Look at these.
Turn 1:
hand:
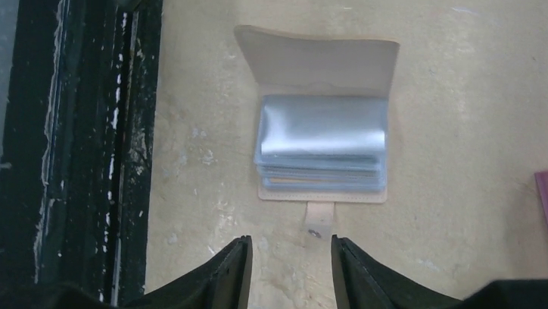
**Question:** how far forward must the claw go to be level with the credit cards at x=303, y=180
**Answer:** 10.5 cm

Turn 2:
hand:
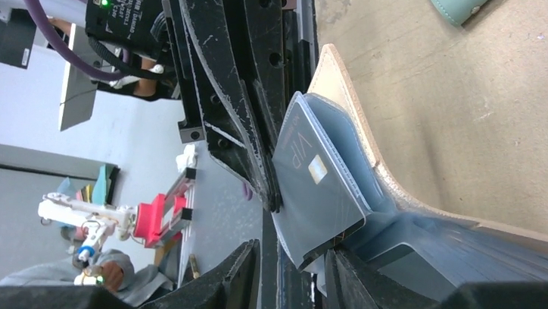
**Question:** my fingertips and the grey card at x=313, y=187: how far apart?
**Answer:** 3.5 cm

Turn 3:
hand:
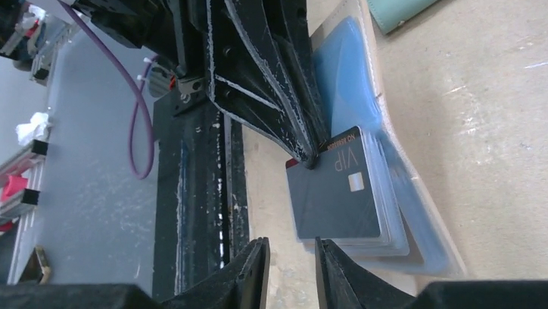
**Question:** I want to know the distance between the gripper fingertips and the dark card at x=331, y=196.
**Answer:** 4.9 cm

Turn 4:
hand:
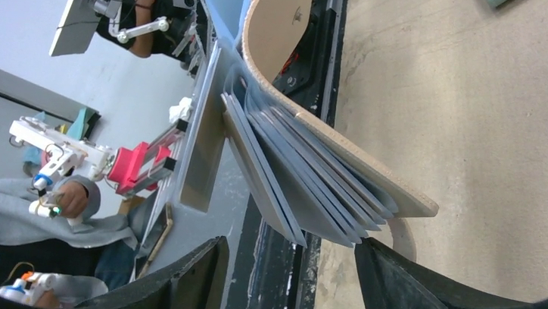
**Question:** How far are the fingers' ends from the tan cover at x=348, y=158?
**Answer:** 6.1 cm

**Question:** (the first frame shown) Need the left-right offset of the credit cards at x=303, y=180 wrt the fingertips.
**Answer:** 0.9 cm right

